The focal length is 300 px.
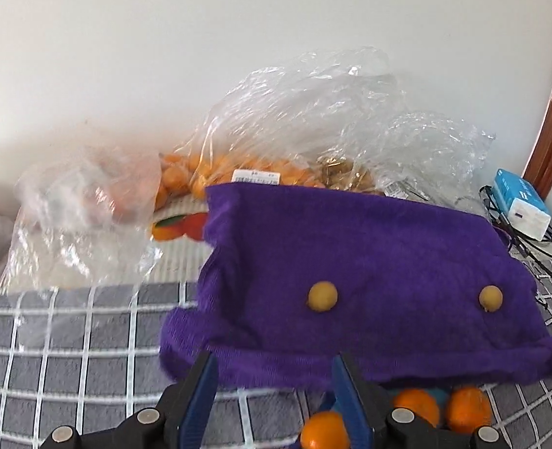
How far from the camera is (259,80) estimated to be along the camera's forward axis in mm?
330

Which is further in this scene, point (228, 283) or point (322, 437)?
point (228, 283)

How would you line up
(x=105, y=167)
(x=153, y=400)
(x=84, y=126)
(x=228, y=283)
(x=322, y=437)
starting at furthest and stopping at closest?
(x=84, y=126)
(x=105, y=167)
(x=228, y=283)
(x=153, y=400)
(x=322, y=437)

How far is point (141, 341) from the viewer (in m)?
0.20

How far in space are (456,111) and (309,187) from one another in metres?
0.33

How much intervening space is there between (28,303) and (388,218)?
0.39 metres

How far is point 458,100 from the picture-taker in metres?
0.42

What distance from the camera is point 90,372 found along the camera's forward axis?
177mm

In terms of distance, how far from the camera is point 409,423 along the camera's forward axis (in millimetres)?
61

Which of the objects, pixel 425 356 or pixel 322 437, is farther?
pixel 425 356

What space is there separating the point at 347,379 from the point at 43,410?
0.738 feet

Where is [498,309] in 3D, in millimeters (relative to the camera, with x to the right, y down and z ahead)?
(246, 80, 254)

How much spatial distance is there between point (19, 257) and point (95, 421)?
176mm

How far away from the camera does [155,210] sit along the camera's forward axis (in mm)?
344

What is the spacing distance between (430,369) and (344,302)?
96mm

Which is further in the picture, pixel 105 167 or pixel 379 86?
pixel 379 86

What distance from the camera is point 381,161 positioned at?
0.38 meters

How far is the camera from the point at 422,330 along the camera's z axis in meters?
0.23

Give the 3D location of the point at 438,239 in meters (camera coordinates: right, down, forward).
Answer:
(0.200, 0.012, 0.333)

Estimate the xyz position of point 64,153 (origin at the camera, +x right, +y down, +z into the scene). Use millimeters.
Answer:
(-241, -95, 280)

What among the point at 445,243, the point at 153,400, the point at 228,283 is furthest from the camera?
the point at 445,243

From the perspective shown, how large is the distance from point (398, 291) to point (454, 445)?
22.2 cm

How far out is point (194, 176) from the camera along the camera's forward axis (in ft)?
1.18
